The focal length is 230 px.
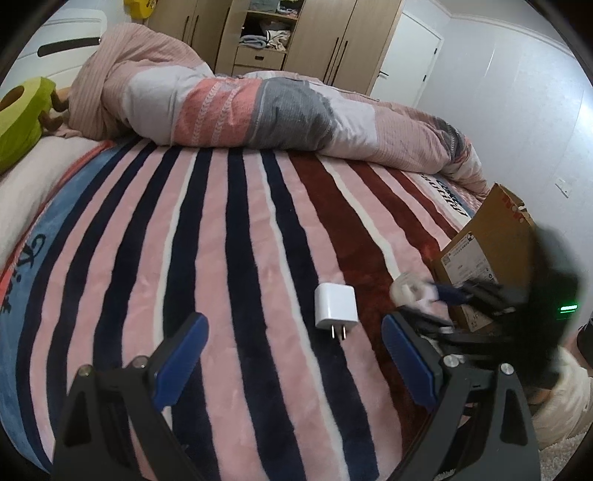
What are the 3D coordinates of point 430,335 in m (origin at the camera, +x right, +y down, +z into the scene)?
(0.111, 0.070, 0.154)

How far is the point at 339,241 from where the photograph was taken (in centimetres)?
31.1

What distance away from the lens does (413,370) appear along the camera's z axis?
0.074 meters

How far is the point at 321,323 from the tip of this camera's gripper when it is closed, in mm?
93

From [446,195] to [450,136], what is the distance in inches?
10.71

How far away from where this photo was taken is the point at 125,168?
12.81 inches

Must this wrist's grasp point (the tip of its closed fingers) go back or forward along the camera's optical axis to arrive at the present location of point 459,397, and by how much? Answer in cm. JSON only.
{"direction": "back", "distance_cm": 8.4}

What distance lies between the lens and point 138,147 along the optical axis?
15.31 inches

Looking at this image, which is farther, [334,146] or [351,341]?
[334,146]

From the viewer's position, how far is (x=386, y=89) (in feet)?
7.044

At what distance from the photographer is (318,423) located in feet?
0.508

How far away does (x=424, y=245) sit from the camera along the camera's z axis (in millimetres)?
354

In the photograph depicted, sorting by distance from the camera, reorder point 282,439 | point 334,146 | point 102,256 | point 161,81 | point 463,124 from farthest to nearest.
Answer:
1. point 463,124
2. point 334,146
3. point 161,81
4. point 102,256
5. point 282,439

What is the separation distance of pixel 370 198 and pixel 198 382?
41.7 centimetres

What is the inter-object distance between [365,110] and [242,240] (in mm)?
517

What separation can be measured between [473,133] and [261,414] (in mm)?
2779

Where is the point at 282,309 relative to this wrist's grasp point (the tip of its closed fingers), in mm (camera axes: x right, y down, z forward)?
(-13, 25, 96)

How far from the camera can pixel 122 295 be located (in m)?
0.182

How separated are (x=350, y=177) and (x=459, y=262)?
11.84 inches

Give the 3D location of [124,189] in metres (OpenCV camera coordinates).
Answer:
(-0.282, -0.101, 0.286)

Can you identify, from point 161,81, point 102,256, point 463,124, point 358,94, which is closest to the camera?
point 102,256

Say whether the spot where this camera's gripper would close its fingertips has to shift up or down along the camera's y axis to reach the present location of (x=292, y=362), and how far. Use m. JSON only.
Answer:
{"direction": "down", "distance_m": 0.068}

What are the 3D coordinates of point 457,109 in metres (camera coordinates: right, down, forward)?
(1.858, -1.618, 1.719)

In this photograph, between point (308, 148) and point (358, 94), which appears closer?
point (308, 148)

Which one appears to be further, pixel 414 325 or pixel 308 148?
pixel 308 148

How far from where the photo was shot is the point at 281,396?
0.167m

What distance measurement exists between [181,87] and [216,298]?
422mm
